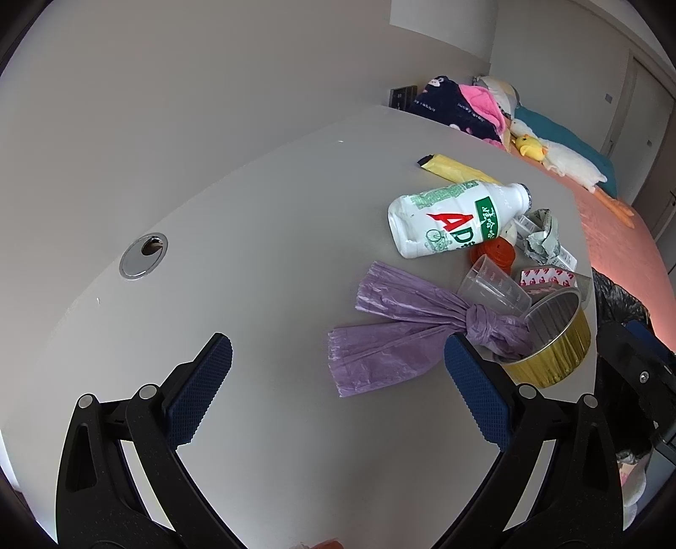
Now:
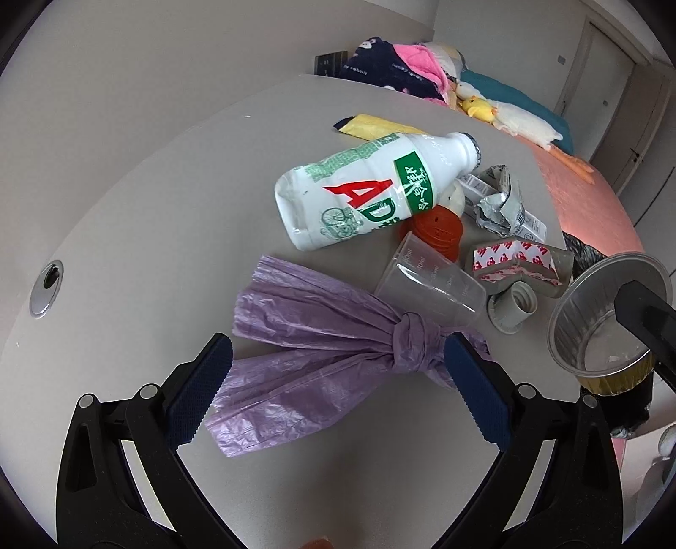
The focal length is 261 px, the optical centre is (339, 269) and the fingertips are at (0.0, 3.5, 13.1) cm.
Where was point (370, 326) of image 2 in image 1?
[452, 310]
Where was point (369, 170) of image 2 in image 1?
[458, 206]
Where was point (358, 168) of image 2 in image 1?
[451, 204]
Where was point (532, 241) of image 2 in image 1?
[563, 269]
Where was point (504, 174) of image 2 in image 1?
[547, 216]
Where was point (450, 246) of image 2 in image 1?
[506, 266]
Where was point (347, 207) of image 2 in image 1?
[442, 230]
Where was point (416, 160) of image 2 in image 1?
[489, 203]
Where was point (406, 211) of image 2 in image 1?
[480, 238]
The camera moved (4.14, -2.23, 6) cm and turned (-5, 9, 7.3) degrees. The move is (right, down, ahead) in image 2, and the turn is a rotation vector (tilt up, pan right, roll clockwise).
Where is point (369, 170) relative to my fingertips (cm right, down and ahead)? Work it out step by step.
Match in image 1: (458, 206)
Lens distortion: too large to triangulate
Depth by eye ~ 14.4 cm
Right of the camera ~ 1.8 cm
Down from the camera ~ -5.8 cm
From the fingertips = (right, down, depth) - fingertips = (1.8, -5.8, 14.4) - (0.0, 3.5, 13.1) = (1.8, -9.3, 1.3) cm
Would closing now pinch that exact spot? no
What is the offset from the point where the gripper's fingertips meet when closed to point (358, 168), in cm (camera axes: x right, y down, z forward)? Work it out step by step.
Match in image 1: (451, 204)
Lens distortion: too large to triangulate
Depth by eye ~ 14.5 cm
Right of the camera ~ 1.1 cm
Down from the camera ~ -5.9 cm
From the fingertips = (right, down, depth) - fingertips = (1.1, -5.9, 14.5) - (0.0, 3.5, 13.1) = (1.1, -9.4, 1.4) cm
Would closing now pinch that exact spot? no
